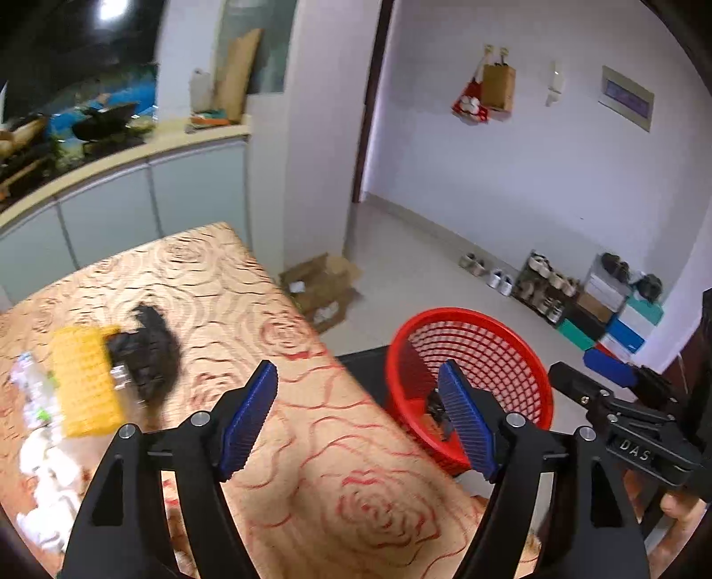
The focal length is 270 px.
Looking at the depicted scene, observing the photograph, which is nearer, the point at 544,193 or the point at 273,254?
the point at 273,254

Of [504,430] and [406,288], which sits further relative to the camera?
[406,288]

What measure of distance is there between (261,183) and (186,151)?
12.42 inches

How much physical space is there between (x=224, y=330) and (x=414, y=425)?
201 mm

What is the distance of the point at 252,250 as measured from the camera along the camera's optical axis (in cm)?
115.5

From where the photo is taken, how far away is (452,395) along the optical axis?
97 millimetres

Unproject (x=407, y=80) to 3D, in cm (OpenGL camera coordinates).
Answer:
(40.2, 166.1, -160.9)

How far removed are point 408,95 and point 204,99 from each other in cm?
149.1

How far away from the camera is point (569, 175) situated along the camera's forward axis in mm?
1176

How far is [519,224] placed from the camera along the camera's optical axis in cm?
156.8

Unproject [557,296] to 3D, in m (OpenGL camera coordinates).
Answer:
(1.229, -0.003, -1.341)

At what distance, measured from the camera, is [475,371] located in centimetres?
36.5

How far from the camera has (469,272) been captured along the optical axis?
1727 millimetres

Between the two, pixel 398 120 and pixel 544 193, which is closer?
pixel 544 193

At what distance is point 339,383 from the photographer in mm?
230

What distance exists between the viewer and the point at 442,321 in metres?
0.335

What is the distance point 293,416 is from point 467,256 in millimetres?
1771

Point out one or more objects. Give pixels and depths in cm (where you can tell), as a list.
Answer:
- table (249, 320): 26.8 cm
- green-marked label (31, 387)
- yellow mesh-textured packet (84, 378)
- crumpled black plastic bag (149, 352): 16.3 cm
